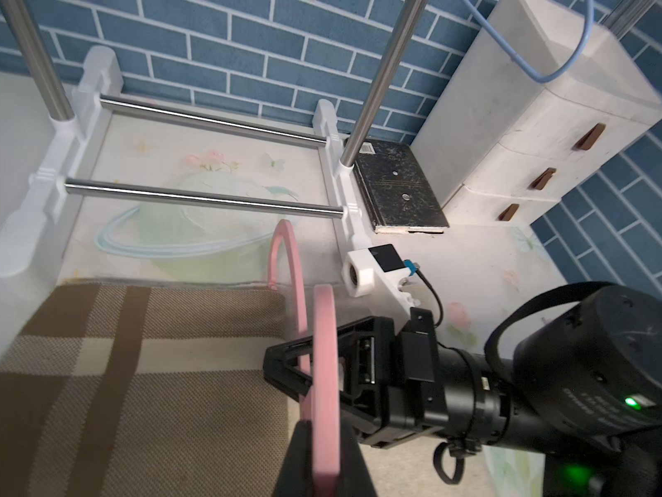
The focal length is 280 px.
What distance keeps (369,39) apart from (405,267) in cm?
45.3

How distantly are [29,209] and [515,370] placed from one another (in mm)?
435

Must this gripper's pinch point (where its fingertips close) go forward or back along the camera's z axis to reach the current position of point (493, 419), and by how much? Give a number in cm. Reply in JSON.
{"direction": "forward", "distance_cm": 7.8}

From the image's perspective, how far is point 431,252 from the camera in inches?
19.67

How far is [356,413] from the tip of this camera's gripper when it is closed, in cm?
6.9

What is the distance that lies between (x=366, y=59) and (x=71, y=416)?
0.620 m

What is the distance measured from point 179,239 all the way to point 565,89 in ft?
1.717

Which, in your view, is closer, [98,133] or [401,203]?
[98,133]

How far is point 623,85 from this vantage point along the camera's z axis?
0.492 m

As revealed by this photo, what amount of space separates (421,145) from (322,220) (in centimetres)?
29.2

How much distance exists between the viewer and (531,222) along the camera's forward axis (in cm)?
64.4

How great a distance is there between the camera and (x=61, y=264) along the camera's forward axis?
28.7 cm

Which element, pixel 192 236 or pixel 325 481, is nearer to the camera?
pixel 325 481

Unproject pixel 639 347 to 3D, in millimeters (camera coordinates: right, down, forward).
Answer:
(138, 41, 126)

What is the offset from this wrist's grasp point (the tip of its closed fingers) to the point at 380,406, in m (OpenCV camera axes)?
(0.030, 0.027, 0.060)

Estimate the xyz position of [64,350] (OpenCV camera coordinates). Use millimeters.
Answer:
(-225, 80, 223)

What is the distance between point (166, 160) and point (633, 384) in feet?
1.638

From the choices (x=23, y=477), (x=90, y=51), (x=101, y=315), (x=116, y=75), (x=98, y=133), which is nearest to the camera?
(x=23, y=477)

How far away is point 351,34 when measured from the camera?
50.3 centimetres

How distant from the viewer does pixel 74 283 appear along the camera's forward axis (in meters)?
0.280

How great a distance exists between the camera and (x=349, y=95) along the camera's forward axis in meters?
0.584

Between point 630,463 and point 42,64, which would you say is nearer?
point 630,463

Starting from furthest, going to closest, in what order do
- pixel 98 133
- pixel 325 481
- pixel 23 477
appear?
pixel 98 133, pixel 23 477, pixel 325 481

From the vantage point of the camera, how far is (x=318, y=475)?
0.062 m

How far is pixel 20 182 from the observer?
0.318 meters

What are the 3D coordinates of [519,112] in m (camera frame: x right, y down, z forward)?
(0.264, -0.177, 0.410)

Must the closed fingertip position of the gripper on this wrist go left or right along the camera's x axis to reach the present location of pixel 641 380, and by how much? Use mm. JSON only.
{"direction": "right", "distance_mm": 134}
